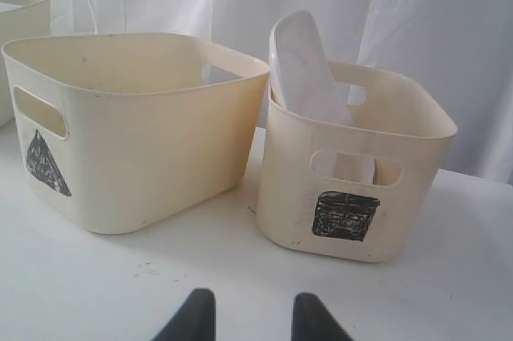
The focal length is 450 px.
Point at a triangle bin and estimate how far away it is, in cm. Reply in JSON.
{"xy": [129, 128], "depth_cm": 37.4}
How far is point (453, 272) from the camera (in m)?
0.460
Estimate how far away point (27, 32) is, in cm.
60.9
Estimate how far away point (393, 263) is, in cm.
46.3
